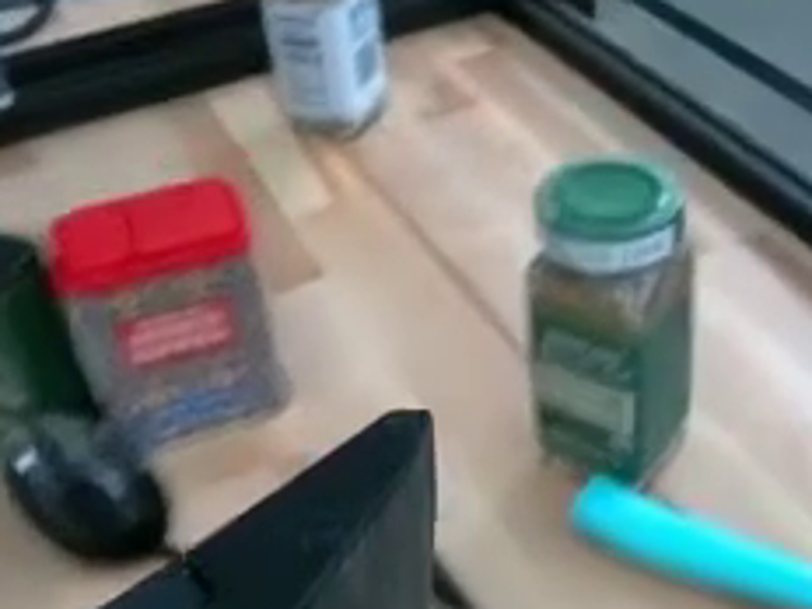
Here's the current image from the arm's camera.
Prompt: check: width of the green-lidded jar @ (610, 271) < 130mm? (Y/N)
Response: Y

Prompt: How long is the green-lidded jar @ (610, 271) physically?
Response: 105mm

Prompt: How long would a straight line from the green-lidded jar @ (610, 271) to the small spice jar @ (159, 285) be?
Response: 154mm

